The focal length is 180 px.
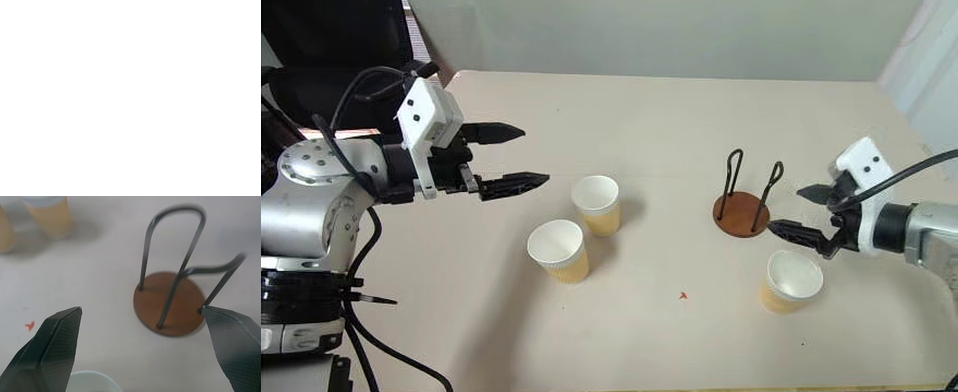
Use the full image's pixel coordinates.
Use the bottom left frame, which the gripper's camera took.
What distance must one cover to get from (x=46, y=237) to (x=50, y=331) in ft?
0.997

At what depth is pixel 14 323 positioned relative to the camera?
23.1cm

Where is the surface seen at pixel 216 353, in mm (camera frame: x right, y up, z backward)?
(43, -29, -88)

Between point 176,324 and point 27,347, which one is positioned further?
point 176,324

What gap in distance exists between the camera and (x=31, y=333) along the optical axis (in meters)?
0.224

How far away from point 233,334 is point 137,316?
170 mm

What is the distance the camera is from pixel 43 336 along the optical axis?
0.214 ft

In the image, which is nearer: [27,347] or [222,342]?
[27,347]

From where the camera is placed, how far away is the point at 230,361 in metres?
0.078

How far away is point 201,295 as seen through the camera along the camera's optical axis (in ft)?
0.826

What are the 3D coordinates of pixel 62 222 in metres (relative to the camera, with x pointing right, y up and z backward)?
(-0.115, 0.122, -0.295)

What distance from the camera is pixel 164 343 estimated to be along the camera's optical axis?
0.223 metres

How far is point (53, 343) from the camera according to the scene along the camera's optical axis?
64 millimetres

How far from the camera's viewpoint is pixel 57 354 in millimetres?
66

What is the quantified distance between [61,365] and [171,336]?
178mm

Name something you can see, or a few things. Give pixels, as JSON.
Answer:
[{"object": "holder", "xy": [171, 300]}]

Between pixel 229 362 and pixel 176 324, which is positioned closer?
pixel 229 362
